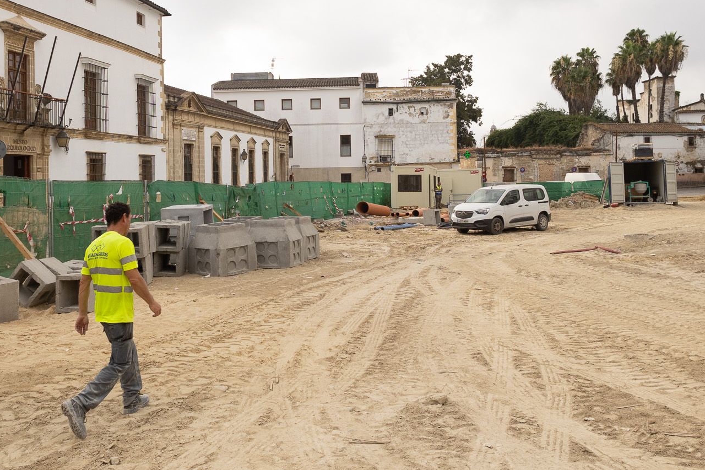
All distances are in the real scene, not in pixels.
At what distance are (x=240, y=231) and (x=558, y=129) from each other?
54.8m

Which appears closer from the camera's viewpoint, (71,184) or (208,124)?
(71,184)

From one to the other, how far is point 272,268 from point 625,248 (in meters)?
9.94

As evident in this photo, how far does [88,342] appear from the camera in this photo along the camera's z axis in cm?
871

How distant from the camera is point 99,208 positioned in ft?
51.4

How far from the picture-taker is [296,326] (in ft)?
32.6

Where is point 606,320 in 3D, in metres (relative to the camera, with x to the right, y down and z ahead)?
(3.51, 1.14, 10.12)

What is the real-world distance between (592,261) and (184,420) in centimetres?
1327

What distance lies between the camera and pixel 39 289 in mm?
10905

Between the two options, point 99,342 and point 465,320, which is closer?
point 99,342

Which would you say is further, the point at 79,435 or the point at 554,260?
the point at 554,260

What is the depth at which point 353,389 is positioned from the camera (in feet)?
22.4

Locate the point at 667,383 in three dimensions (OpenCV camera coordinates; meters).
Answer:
(2.96, 1.36, 6.99)

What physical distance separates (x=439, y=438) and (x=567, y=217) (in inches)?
1168

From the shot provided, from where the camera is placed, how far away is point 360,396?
6594 millimetres

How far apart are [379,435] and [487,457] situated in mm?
857

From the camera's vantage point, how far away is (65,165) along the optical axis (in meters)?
23.8

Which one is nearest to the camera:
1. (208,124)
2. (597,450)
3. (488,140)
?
(597,450)

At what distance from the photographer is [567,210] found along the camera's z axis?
38199 millimetres

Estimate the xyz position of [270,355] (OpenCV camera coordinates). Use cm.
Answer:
(-97, 136, 818)

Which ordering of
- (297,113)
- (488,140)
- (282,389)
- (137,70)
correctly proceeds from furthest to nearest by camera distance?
1. (488,140)
2. (297,113)
3. (137,70)
4. (282,389)

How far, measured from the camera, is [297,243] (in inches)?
675

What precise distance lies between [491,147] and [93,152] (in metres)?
44.6
